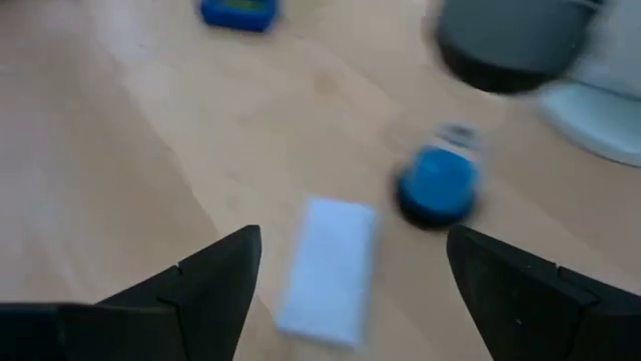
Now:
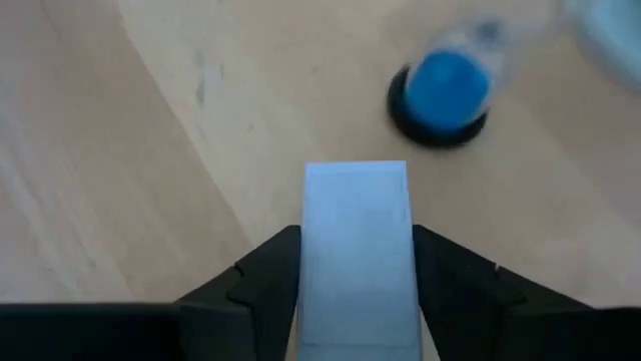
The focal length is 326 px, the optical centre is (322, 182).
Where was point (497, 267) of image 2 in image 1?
on the gripper
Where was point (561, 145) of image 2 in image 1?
[551, 216]
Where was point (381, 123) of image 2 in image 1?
[388, 211]
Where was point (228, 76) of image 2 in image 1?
[258, 183]
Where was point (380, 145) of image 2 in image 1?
[389, 230]
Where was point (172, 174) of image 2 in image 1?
hidden
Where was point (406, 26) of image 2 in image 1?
[399, 131]
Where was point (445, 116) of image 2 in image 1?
[440, 201]
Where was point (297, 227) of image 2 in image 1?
on the gripper
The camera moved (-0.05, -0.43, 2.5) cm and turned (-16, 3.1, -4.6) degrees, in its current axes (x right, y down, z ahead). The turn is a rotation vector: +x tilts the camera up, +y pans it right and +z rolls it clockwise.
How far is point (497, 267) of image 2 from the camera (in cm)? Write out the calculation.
Same point in image 1: it moves with the camera, so can't triangulate
Depth ≈ 7.3 cm
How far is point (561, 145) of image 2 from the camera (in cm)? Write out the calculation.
Same point in image 1: (551, 216)
Lens distortion: small
Corrected for the turn = (551, 216) rotated by (16, -3.1, 4.6) degrees = (526, 142)
Parallax in x = 526 - 561 = -35 px
Pixels from centre = 526 - 322 = 204 px
Depth = (focal length × move right - pixels from centre × move ahead) / parallax = (326 × (-0.05) - 204 × 2.5) / (-35) = (-16.3 - 510) / (-35) = -526.3 / (-35) = 15.0 cm
